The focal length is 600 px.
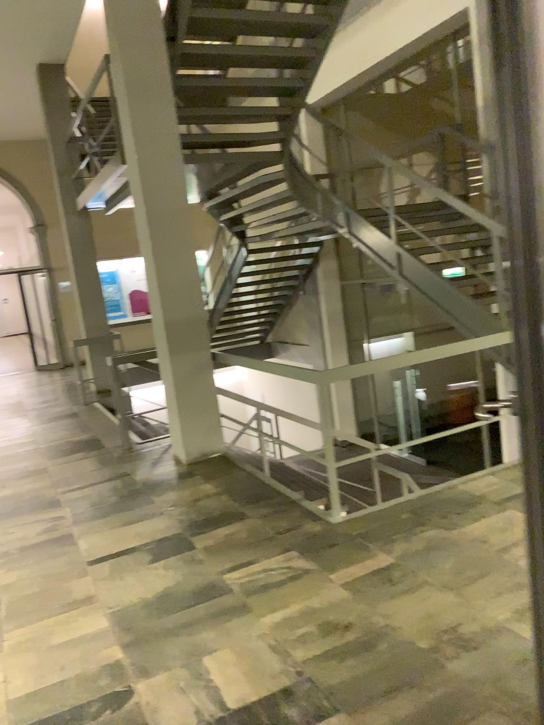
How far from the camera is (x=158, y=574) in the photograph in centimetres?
313

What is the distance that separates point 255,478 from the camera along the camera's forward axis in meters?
4.51

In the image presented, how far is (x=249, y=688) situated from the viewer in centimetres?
217

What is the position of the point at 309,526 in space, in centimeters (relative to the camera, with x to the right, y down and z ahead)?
(22, 101, 352)

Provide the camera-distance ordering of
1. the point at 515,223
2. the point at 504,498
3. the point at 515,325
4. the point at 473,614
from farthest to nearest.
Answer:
the point at 504,498 → the point at 473,614 → the point at 515,223 → the point at 515,325

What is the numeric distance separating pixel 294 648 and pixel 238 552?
96 centimetres

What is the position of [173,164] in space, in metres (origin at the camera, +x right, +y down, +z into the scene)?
(-0.77, -1.50, 4.74)

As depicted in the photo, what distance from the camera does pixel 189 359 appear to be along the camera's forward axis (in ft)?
16.3

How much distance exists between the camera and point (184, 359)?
493 centimetres

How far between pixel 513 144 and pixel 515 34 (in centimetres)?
25

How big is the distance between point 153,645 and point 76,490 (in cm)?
240

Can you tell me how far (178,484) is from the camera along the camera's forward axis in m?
4.53

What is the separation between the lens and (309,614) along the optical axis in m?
2.60

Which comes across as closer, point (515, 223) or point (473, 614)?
point (515, 223)

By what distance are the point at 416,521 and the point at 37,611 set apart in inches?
80.4

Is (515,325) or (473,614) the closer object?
(515,325)

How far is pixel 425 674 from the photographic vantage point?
2.14 m

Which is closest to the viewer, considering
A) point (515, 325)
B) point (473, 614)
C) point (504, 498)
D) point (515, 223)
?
point (515, 325)

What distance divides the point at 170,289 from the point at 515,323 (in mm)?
4150

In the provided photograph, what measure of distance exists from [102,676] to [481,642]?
4.83ft

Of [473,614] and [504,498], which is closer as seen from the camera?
[473,614]

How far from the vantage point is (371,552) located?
3105mm

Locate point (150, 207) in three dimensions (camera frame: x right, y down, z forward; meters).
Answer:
(-0.95, -1.17, 4.75)
